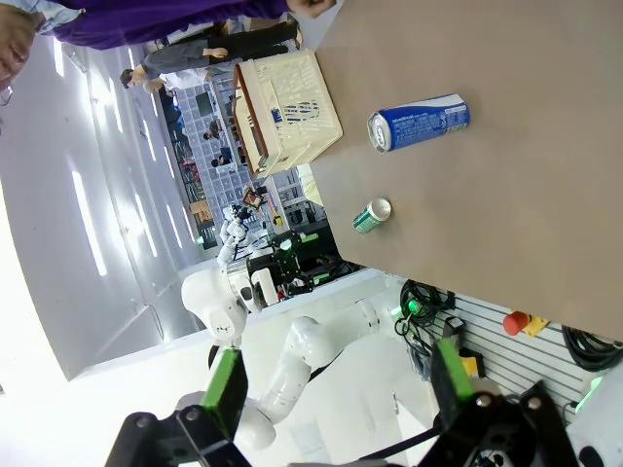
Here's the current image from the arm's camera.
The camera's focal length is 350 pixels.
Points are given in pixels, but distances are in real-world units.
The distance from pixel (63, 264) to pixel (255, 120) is 2275 mm.
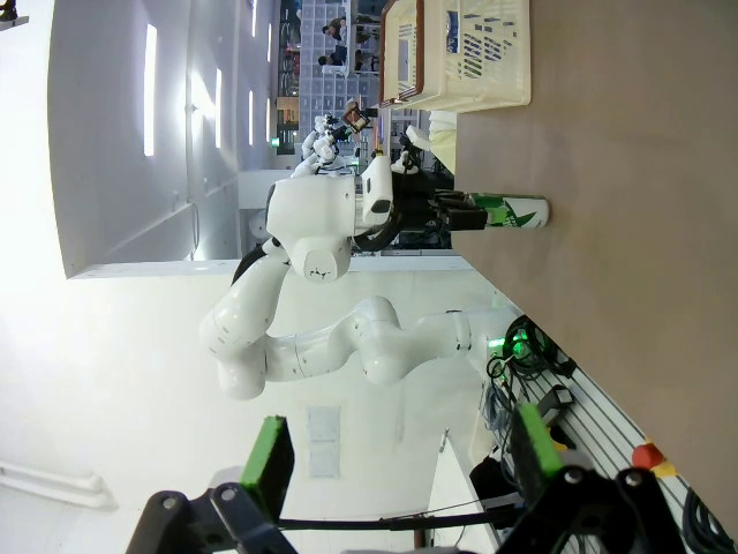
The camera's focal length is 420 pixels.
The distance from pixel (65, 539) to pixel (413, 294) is 2815 mm.
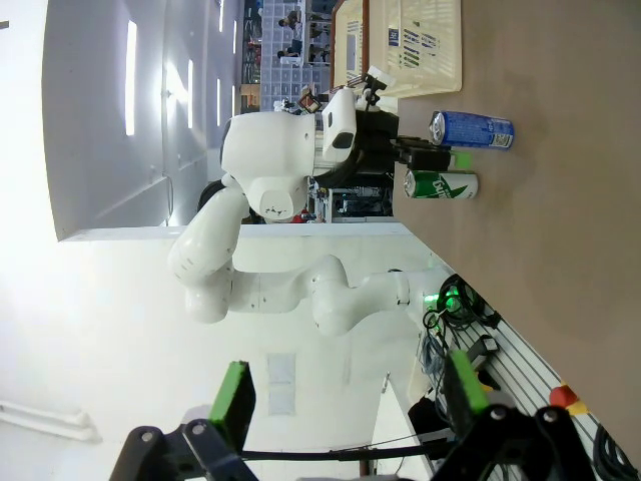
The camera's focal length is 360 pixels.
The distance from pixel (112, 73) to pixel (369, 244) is 2301 mm.
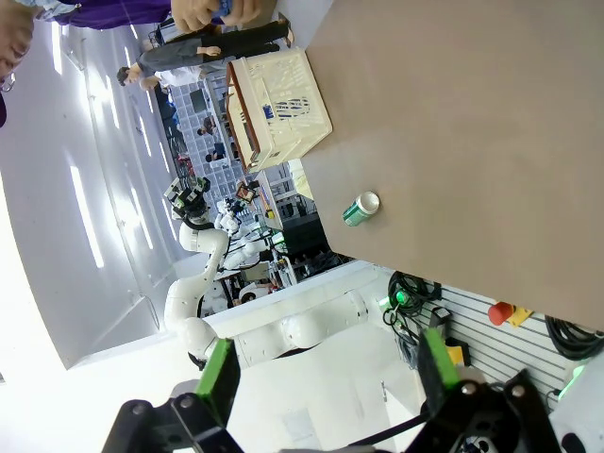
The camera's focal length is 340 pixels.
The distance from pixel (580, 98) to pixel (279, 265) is 2833 mm.
